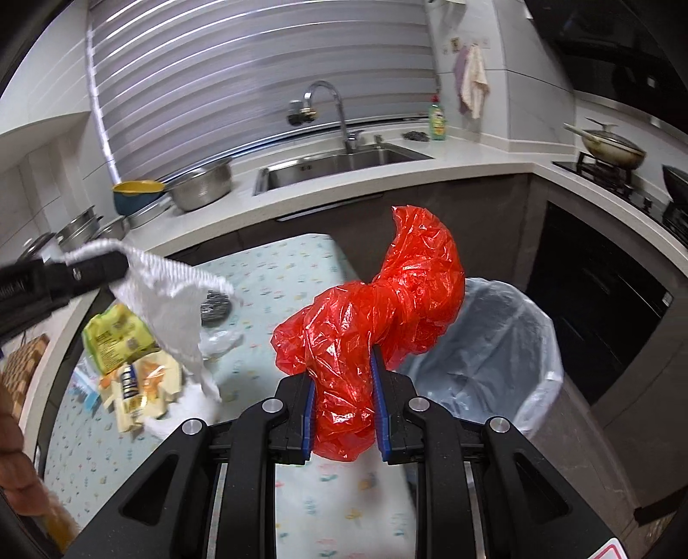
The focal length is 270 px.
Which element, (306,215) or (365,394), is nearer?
(365,394)

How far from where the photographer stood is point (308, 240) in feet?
1.871

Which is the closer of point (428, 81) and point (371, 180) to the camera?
point (371, 180)

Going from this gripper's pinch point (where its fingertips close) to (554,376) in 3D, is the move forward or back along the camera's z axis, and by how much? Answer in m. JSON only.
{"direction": "forward", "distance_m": 0.098}

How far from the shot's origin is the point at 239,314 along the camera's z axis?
41.1 centimetres

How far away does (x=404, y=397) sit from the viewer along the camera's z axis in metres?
0.082

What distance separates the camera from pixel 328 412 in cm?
10.0

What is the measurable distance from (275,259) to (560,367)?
0.520m

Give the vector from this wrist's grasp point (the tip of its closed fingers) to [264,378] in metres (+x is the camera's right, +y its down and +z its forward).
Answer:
(-0.102, 0.074, 0.180)

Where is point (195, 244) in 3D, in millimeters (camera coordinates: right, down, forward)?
(-394, -120, 619)

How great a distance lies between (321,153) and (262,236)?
622mm

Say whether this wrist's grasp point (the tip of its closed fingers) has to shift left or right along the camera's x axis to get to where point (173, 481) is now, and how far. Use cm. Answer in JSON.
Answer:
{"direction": "left", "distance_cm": 4.2}

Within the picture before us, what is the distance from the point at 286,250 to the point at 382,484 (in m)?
0.470

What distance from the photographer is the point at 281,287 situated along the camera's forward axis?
44.9 centimetres

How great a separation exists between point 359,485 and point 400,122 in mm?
1393

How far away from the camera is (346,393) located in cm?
10.1

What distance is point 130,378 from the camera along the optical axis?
266 mm

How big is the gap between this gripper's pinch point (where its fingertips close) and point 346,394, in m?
0.029

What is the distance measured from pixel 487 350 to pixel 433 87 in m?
1.313

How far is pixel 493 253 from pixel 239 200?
931 millimetres

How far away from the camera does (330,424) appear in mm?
98

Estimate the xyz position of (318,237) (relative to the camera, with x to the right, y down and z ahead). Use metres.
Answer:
(-0.059, -0.114, 0.573)

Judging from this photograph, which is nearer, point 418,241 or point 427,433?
point 427,433

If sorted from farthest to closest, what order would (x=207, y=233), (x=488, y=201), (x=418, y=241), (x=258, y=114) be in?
1. (x=258, y=114)
2. (x=488, y=201)
3. (x=207, y=233)
4. (x=418, y=241)

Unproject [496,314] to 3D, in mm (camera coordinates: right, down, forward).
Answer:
(233, 39, 364)

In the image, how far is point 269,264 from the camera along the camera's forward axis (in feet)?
1.694

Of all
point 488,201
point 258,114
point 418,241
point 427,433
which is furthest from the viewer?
point 258,114
